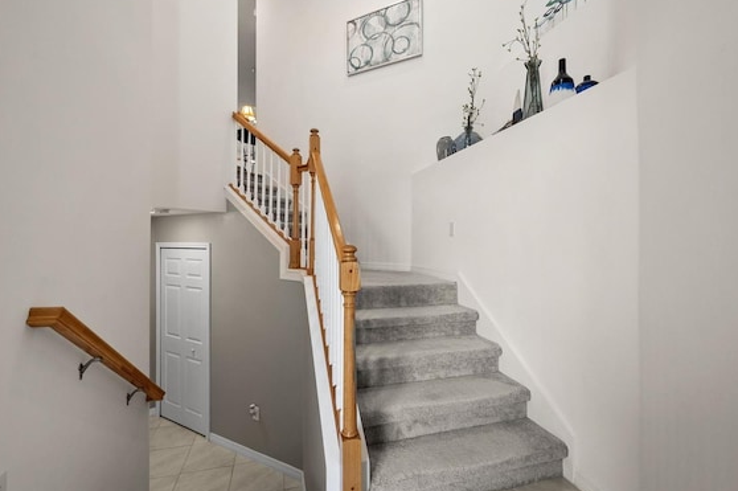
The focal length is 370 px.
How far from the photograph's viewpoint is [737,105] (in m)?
1.10

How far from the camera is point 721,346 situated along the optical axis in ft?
3.79

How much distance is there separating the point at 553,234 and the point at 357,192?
8.88 feet

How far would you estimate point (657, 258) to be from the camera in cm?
137

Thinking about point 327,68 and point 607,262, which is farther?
point 327,68

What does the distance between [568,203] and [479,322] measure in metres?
1.07

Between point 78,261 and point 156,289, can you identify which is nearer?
point 78,261

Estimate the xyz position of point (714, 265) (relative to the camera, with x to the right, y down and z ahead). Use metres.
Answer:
(1.09, 0.06, 1.17)

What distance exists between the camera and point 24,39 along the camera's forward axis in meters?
1.30

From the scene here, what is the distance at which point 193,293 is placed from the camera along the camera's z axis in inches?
167

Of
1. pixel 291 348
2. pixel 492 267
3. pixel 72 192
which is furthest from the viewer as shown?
pixel 291 348

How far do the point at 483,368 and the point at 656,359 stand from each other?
1058 millimetres

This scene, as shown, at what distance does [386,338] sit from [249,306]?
5.94 ft

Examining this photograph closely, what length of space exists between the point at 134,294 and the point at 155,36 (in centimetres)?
227

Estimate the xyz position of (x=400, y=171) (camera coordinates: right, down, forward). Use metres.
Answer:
(0.33, -0.78, 3.95)

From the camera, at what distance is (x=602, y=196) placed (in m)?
1.63

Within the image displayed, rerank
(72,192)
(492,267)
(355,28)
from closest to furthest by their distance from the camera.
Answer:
(72,192)
(492,267)
(355,28)

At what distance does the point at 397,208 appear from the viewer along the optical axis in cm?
395

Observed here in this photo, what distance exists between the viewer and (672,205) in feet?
4.29

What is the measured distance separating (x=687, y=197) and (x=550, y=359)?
40.9 inches

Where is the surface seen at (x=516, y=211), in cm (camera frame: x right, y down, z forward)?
(87, -20, 220)

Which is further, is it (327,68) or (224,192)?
(327,68)

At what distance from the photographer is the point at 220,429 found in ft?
13.4
